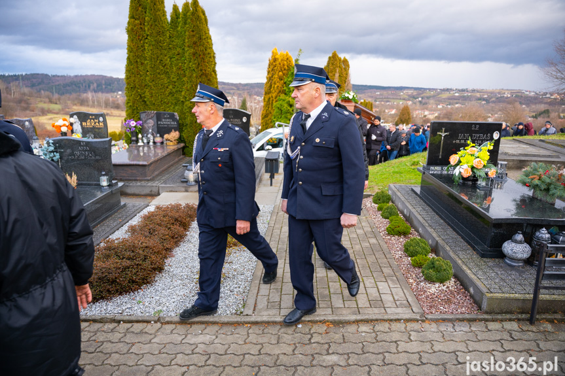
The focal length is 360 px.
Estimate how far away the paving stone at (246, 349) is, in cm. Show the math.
Endpoints: (228, 348), (260, 349)
Actual span ≈ 28.1 cm
Span in the image = √((260 − 228)² + (349 − 348)²) = 32 px
Distance from the camera = focal length × actual span / span in the image = 360 × 28.1 / 32 = 316.1 cm
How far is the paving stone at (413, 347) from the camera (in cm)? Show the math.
Endpoints: (398, 346), (429, 346)
Actual span ≈ 26.8 cm
Span in the image = 429 − 398 = 31 px
Distance from the camera = focal length × actual span / span in the image = 360 × 26.8 / 31 = 311.2 cm
